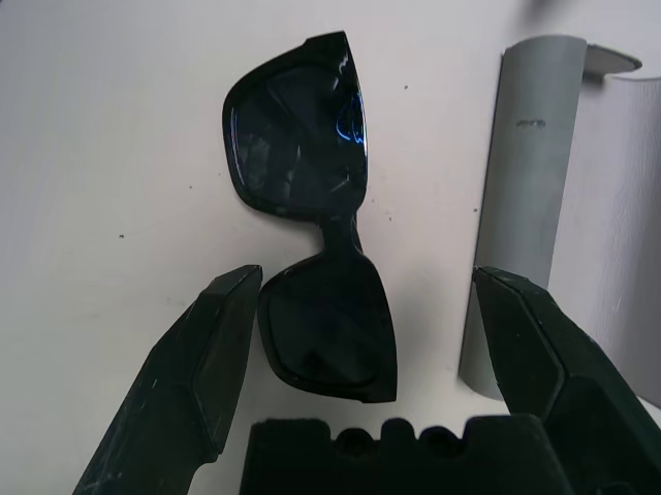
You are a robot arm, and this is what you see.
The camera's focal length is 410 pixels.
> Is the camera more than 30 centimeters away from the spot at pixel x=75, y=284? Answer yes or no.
no
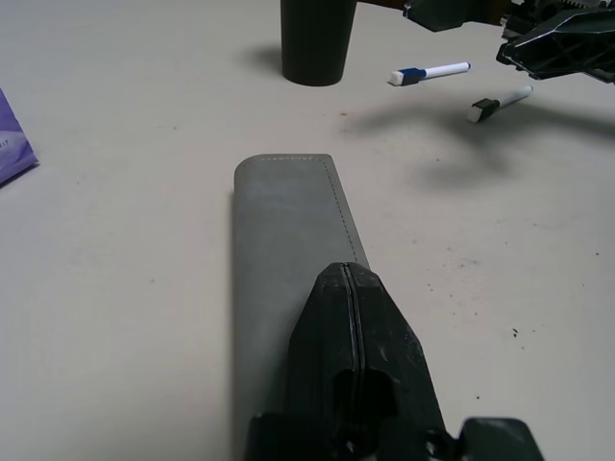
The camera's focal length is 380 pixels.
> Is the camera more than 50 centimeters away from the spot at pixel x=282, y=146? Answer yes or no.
no
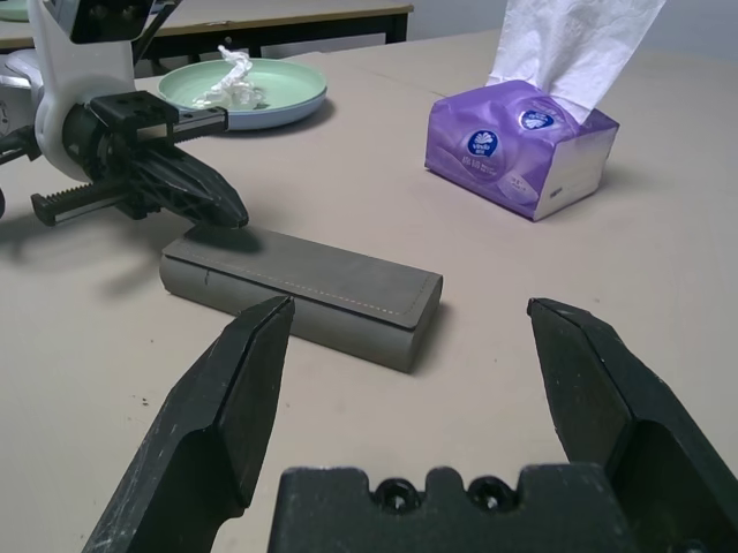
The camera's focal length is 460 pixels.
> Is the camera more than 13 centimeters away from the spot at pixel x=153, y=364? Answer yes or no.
yes
